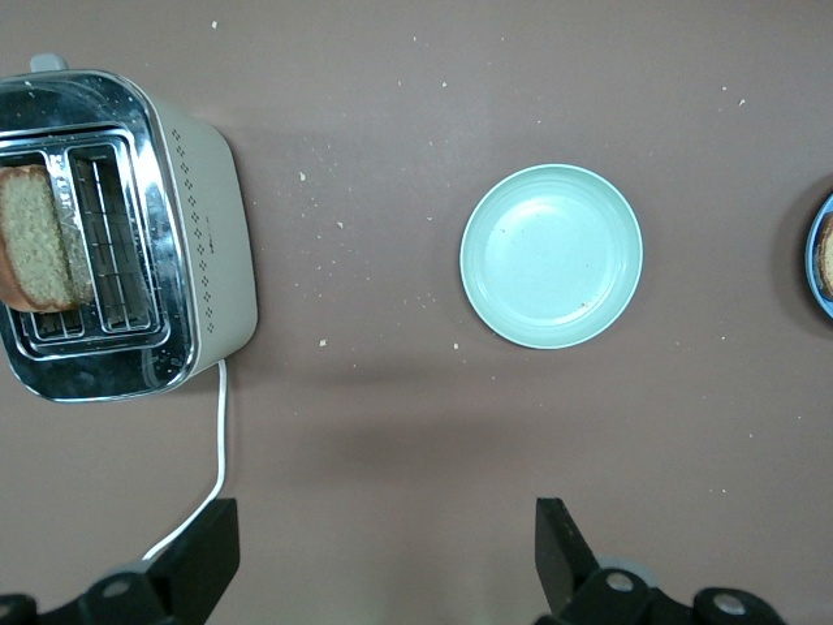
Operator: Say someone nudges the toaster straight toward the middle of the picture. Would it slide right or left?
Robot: right
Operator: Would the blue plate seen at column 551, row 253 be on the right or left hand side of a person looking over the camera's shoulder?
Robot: right
